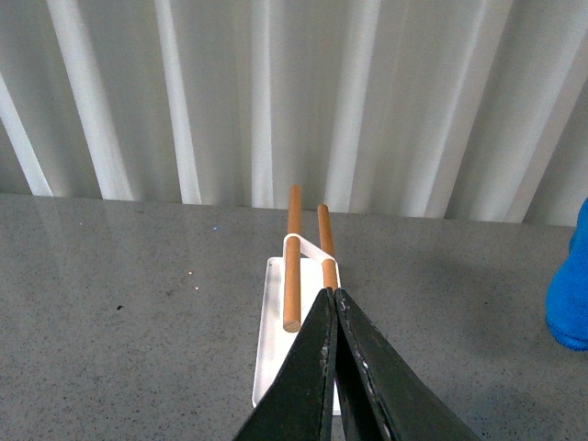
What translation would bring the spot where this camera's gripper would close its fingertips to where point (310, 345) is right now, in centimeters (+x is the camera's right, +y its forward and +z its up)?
(-0.6, -2.7, -0.3)

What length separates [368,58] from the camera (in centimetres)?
55.2

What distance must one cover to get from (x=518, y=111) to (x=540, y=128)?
4.4cm

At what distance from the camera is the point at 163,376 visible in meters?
0.391

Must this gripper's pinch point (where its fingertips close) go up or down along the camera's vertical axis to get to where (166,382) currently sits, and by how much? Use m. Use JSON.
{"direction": "down", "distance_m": 0.144}

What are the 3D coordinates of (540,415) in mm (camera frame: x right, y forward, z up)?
(254, 373, -195)

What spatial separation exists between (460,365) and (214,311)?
0.306 metres

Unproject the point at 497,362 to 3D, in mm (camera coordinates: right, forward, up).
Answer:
(241, 429, -161)

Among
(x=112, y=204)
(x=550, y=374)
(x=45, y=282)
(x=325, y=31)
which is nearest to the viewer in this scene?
(x=550, y=374)

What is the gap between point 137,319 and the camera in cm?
45.8

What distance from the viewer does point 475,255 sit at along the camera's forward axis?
0.617m

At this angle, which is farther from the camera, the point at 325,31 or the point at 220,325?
the point at 325,31

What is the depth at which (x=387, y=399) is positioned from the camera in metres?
0.062

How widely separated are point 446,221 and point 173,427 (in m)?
0.588

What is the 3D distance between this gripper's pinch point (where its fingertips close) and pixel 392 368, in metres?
0.035

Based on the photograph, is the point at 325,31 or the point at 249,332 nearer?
the point at 249,332

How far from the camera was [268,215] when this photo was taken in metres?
0.699

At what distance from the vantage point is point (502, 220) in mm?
722

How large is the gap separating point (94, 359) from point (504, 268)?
1.965ft

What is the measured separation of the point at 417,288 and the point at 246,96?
16.44 inches

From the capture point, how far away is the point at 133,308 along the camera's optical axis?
47.5cm

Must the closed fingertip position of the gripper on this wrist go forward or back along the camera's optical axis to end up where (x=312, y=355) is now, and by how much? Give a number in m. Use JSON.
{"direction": "back", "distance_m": 0.029}

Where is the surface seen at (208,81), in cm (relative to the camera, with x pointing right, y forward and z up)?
(-14.1, 60.2, 23.9)

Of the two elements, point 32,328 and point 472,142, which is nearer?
point 32,328

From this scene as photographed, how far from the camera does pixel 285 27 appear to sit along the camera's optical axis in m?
0.539

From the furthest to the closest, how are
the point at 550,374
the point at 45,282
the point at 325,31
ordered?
the point at 325,31 → the point at 45,282 → the point at 550,374

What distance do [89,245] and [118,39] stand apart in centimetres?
33.4
